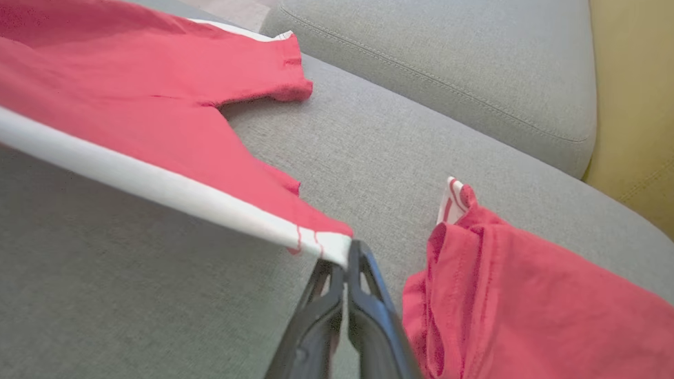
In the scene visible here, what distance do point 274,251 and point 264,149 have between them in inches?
3.63

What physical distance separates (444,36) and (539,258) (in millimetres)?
430

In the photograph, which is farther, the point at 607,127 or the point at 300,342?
the point at 607,127

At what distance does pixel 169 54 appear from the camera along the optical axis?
313 millimetres

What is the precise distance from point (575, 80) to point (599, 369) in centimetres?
52.3

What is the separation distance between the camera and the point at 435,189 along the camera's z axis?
0.29 m

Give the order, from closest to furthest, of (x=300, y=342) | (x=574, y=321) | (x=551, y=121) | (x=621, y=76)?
(x=300, y=342) < (x=574, y=321) < (x=551, y=121) < (x=621, y=76)

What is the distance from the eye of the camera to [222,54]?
34.0cm

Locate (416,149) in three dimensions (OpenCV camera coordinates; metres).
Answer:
(0.074, -0.036, 0.321)

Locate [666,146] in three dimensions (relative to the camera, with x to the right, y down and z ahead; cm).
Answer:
(40.5, -5.4, 40.6)

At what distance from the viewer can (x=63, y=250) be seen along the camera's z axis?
0.644 ft

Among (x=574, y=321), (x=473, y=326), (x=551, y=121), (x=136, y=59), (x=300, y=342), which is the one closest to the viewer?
(x=300, y=342)

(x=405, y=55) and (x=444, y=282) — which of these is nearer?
(x=444, y=282)

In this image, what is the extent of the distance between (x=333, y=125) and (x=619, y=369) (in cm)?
27.0

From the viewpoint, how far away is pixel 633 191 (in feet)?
1.45

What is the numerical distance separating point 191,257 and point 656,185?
0.54 meters

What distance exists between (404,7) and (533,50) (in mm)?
220

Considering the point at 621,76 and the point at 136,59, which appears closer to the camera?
the point at 136,59

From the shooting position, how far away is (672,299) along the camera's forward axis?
0.29 meters

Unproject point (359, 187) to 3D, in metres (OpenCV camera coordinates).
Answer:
(0.018, -0.002, 0.269)

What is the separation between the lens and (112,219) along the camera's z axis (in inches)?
8.38

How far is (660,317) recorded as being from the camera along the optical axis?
21.8 centimetres

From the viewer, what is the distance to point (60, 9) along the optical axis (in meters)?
0.28
